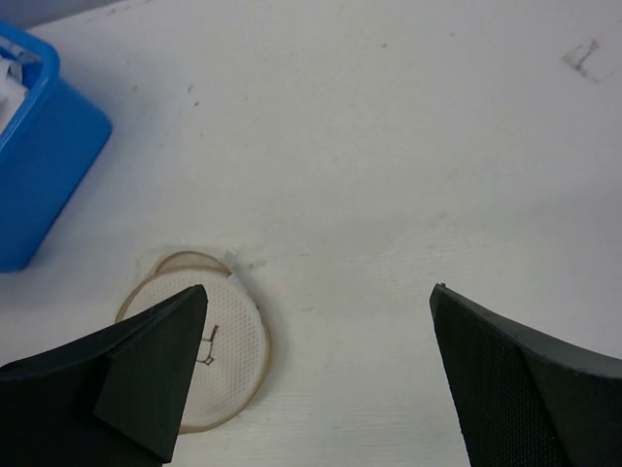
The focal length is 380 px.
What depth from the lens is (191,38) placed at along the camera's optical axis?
1.731 feet

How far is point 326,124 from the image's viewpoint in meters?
0.445

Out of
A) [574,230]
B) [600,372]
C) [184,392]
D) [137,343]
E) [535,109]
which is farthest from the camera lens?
[535,109]

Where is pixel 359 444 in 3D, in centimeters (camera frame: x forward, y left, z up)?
(36.4, -3.9, -19.6)

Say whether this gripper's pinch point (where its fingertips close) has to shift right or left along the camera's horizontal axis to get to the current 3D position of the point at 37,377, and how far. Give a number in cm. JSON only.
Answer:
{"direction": "left", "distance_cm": 4.6}

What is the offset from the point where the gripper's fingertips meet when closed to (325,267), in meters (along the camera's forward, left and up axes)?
(0.260, -0.008, -0.011)

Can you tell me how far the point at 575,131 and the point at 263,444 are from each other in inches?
17.40

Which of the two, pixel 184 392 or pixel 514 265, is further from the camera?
pixel 514 265

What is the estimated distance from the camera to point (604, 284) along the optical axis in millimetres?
340

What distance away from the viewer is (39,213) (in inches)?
18.89

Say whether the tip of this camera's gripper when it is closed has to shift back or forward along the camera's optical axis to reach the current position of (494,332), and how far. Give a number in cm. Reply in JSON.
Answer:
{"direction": "back", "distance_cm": 5.2}

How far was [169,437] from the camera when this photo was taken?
0.115m

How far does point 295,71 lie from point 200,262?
0.260 meters

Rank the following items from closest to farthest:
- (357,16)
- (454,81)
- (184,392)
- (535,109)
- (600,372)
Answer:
(600,372), (184,392), (535,109), (454,81), (357,16)

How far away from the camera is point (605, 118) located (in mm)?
369

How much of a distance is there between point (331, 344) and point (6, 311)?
0.450 meters

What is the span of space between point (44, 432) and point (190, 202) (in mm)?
427

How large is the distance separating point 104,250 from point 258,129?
0.822 ft

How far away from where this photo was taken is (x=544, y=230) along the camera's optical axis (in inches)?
14.26

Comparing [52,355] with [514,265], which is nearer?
[52,355]

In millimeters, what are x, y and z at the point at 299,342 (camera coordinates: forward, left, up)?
(399, 20, -108)

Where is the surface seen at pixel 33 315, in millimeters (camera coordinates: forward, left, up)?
(495, 374, -100)

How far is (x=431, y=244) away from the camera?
386mm

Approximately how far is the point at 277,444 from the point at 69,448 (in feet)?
1.166

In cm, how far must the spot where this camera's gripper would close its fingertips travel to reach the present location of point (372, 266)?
25.4

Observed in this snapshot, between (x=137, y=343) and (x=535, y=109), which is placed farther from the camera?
(x=535, y=109)

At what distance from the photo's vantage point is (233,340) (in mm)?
380
